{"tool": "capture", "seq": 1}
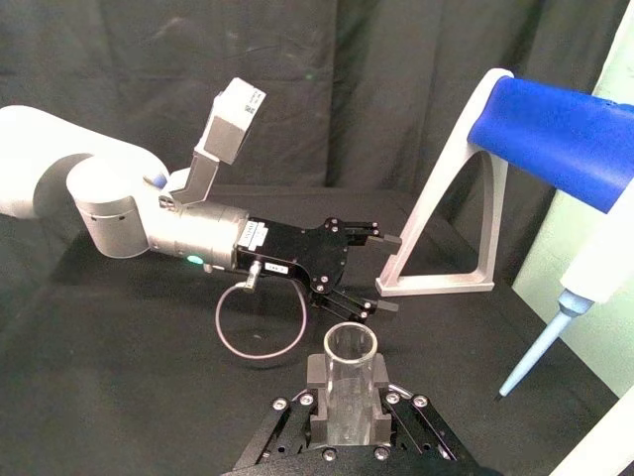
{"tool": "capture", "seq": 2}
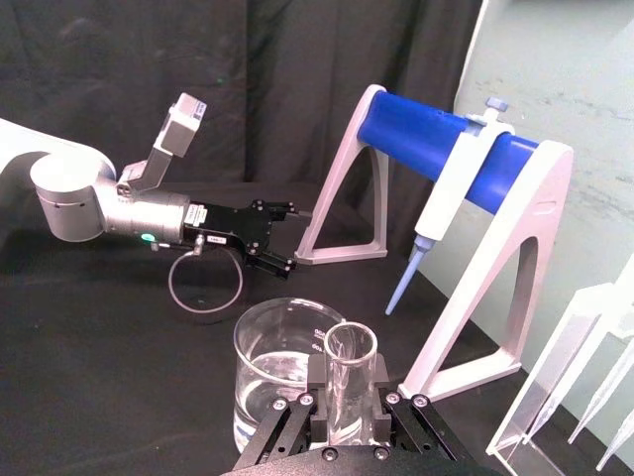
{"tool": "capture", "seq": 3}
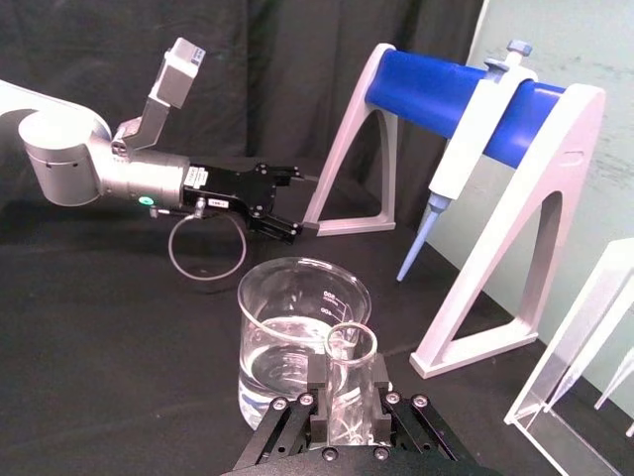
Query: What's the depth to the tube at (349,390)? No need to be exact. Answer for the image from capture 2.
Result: 137 mm
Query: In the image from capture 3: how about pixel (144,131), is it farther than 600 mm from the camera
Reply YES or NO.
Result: NO
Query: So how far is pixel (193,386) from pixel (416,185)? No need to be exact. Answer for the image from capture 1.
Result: 638 mm
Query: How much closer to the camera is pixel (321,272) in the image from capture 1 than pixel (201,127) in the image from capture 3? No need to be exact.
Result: 474 mm
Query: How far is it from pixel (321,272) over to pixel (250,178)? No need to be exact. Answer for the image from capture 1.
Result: 492 mm
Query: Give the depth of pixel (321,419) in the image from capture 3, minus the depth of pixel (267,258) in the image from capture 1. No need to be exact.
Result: -208 mm
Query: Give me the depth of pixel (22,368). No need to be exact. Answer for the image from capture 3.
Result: 330 mm
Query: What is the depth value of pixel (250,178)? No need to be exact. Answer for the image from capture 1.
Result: 786 mm
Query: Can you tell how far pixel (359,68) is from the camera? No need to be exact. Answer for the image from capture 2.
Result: 852 mm
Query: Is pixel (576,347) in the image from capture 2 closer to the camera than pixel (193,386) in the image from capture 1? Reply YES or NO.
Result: YES
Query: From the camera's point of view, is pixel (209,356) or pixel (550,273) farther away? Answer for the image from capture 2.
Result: pixel (550,273)
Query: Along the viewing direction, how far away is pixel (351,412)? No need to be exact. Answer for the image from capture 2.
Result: 140 mm
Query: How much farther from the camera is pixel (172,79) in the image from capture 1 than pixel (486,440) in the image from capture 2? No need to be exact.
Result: 297 mm
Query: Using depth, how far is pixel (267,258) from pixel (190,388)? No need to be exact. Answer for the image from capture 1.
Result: 139 mm
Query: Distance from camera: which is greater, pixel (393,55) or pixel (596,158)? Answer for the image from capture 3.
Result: pixel (596,158)
